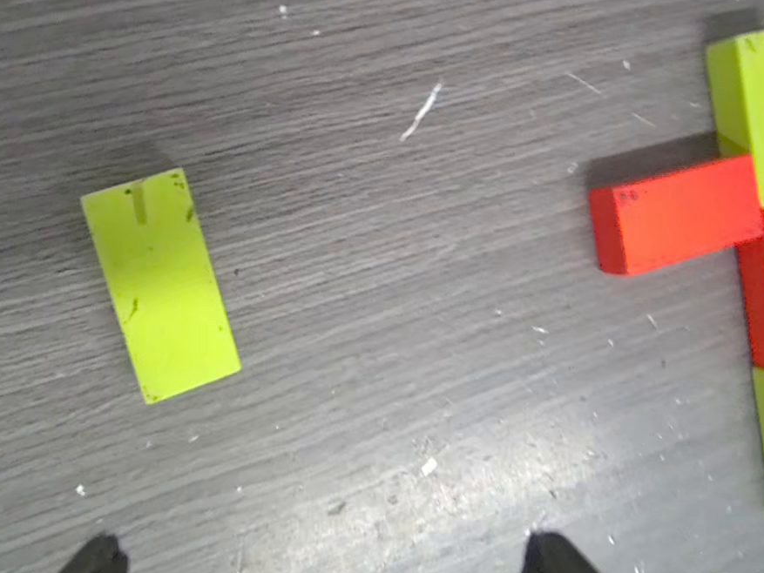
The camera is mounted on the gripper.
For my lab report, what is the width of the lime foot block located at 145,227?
3.0 centimeters.
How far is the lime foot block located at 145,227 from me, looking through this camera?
16.9 centimeters.
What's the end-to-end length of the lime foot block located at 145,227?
6.0 centimeters.
